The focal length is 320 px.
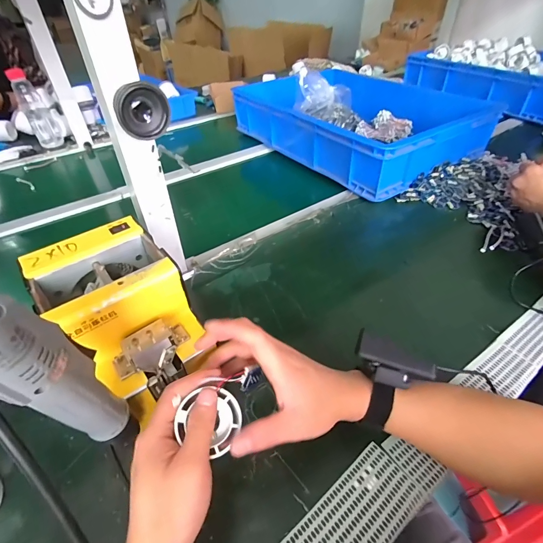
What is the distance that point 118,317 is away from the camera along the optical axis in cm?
30.6

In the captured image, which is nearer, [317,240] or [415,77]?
[317,240]

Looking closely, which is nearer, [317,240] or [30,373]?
[30,373]

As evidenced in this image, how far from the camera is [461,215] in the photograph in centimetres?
63.3

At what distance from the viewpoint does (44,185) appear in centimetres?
99.5

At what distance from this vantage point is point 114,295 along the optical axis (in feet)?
0.96

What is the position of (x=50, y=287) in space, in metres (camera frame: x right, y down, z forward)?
(-0.230, 0.016, 0.331)

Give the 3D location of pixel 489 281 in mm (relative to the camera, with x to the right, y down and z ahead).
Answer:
(353, 16, 515)

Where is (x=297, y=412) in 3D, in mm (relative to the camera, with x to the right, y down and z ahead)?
(22, 121, 275)

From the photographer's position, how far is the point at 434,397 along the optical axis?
0.30m

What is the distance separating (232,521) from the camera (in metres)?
0.29

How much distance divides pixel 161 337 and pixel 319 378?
15.8 cm

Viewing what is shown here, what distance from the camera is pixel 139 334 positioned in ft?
1.02

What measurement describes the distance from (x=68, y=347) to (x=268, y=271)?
1.161ft

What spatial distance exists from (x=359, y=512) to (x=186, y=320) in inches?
9.68

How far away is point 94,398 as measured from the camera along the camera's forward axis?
0.22 meters

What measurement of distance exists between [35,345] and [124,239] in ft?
0.70

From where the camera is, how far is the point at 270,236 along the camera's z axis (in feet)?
1.88

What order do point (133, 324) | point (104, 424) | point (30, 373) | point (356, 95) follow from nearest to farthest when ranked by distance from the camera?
point (30, 373)
point (104, 424)
point (133, 324)
point (356, 95)

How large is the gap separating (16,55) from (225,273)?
135.3 centimetres

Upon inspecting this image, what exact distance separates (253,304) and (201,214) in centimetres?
40.0

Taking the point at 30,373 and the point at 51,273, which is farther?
the point at 51,273

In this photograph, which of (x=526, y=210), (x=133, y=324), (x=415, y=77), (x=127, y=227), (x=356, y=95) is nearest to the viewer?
(x=133, y=324)
